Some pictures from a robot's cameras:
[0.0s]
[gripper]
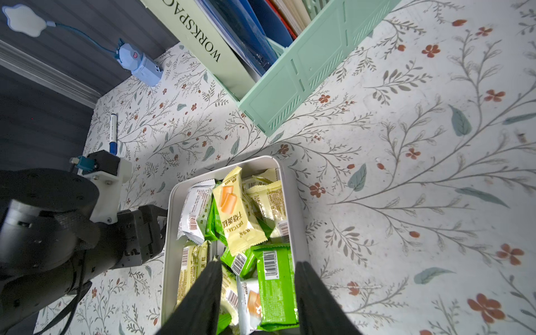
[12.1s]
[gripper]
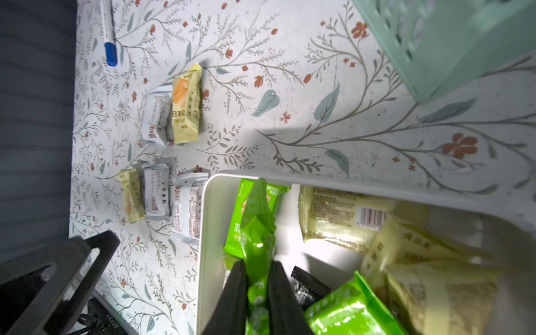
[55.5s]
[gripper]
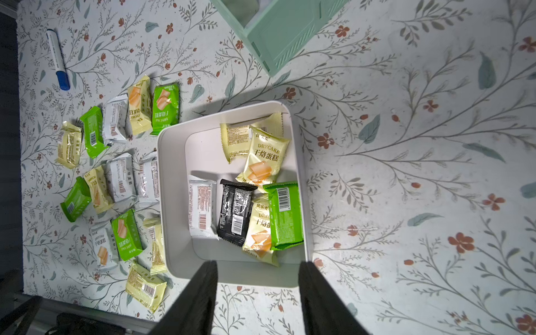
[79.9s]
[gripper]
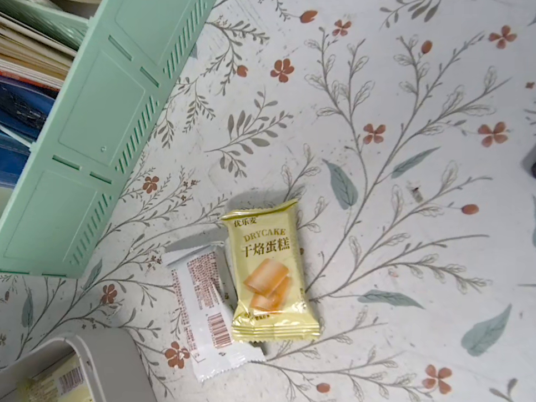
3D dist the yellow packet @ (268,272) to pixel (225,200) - 6.6 cm
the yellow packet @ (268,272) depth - 24.0 cm
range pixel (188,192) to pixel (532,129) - 21.6 cm
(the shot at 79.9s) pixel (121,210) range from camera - 30.1 cm
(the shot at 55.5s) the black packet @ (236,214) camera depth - 25.4 cm
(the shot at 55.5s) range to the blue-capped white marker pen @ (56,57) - 43.1 cm
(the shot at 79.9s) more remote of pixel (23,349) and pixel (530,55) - pixel (23,349)
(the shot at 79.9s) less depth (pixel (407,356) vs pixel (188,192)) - pixel (407,356)
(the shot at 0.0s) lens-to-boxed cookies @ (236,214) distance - 21.8 cm
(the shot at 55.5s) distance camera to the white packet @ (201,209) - 27.6 cm
